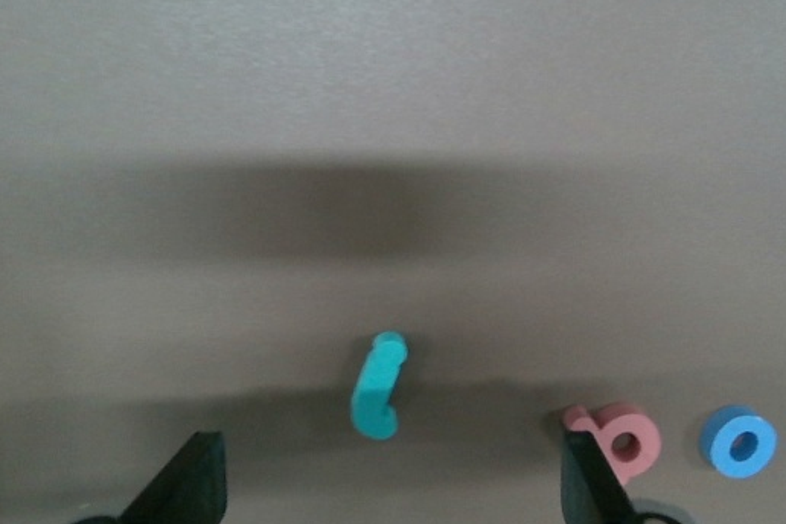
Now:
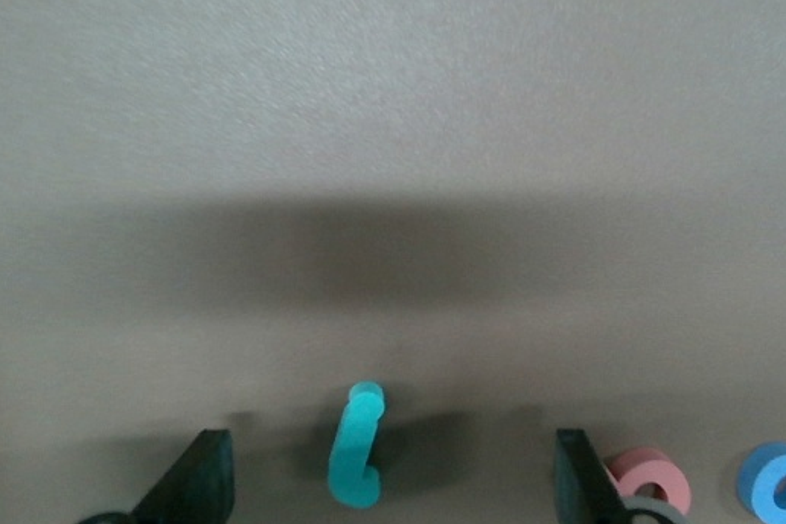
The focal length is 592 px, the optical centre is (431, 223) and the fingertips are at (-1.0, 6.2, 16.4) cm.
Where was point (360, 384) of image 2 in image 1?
[383, 334]
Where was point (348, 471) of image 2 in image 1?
[369, 409]
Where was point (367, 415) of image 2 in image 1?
[389, 361]
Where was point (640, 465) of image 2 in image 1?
[619, 417]
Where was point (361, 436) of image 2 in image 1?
[383, 379]
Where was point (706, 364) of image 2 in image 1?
[682, 334]
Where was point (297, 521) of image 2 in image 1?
[321, 449]
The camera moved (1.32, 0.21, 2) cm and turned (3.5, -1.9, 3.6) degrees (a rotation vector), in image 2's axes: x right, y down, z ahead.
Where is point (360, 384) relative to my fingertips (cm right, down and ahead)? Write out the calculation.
Match in image 1: (383, 334)
Lens distortion: small
Corrected for the turn = (383, 334) rotated by (-3.5, 1.9, -3.6) degrees = (410, 374)
Parallax in x = 410 − 360 = 50 px
Pixels from centre = 410 − 431 = -21 px
Depth = (focal length × move right − pixels from centre × move ahead) ÷ parallax = (592 × 1.32 − (-21) × 2) ÷ 50 = (781.44 − (-42)) ÷ 50 = 823.44 ÷ 50 = 16.5 cm
Right of the camera = (x − centre x) × depth ÷ focal length = (360 − 431) × 16.5 ÷ 592 = -2.0 cm
Down from the camera = (y − centre y) × depth ÷ focal length = (384 − 223) × 16.5 ÷ 592 = 4.5 cm
Offset = (right, down, depth) − fingertips = (-2.0, 4.5, 16.5) − (-1.0, 6.2, 16.4) = (-1.0, -1.7, 0.1) cm
If I closed now, would that point be between the fingertips? maybe
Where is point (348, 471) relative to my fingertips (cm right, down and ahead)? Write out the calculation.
Match in image 1: (369, 409)
Lens distortion: small
Corrected for the turn = (369, 409) rotated by (-3.5, 1.9, -3.6) degrees = (401, 452)
Parallax in x = 401 − 348 = 53 px
Pixels from centre = 401 − 431 = -30 px
Depth = (focal length × move right − pixels from centre × move ahead) ÷ parallax = (592 × 1.32 − (-30) × 2) ÷ 53 = (781.44 − (-60)) ÷ 53 = 841.44 ÷ 53 = 15.9 cm
Right of the camera = (x − centre x) × depth ÷ focal length = (348 − 431) × 15.9 ÷ 592 = -2.2 cm
Down from the camera = (y − centre y) × depth ÷ focal length = (471 − 223) × 15.9 ÷ 592 = 6.7 cm
Offset = (right, down, depth) − fingertips = (-2.2, 6.7, 15.9) − (-1.0, 6.2, 16.4) = (-1.2, 0.5, -0.5) cm
If I closed now, would that point be between the fingertips? yes
